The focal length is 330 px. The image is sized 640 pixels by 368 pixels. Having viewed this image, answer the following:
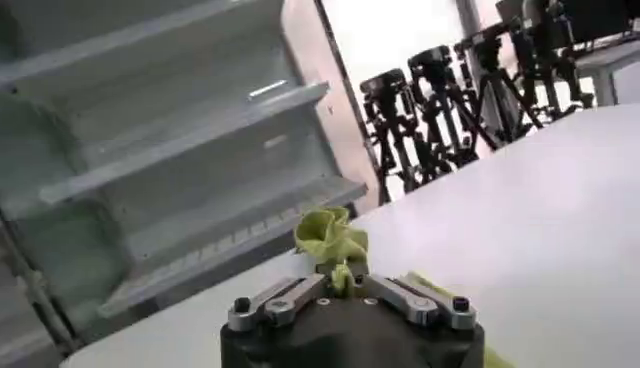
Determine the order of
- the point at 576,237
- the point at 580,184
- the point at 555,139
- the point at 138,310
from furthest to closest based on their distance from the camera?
the point at 138,310, the point at 555,139, the point at 580,184, the point at 576,237

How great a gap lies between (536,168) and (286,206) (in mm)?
848

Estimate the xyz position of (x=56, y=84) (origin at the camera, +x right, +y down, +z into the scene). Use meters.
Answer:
(-0.843, -0.330, 1.042)

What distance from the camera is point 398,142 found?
1.254m

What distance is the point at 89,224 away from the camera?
1.124 meters

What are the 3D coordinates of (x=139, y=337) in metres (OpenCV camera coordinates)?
(-0.288, 0.237, 0.519)

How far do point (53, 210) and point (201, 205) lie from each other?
0.478 m

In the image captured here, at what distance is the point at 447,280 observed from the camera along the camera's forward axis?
1.179 feet

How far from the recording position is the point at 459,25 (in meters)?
1.824

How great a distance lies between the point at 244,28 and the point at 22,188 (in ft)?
2.849

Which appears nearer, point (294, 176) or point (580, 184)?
point (580, 184)

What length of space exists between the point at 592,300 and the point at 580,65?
5.513 ft

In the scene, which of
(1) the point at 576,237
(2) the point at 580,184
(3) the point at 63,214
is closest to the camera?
(1) the point at 576,237

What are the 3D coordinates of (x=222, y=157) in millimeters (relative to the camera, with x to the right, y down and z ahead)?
(-400, -124, 1340)

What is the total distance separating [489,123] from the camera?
65.38 inches

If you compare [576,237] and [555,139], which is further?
[555,139]

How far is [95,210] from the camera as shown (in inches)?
47.26

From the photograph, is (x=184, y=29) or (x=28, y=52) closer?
(x=184, y=29)

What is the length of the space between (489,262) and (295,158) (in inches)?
43.85

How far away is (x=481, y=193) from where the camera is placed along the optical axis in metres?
0.540

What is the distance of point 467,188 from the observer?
583 mm

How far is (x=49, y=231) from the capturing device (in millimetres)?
912

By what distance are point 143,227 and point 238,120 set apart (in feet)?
2.092
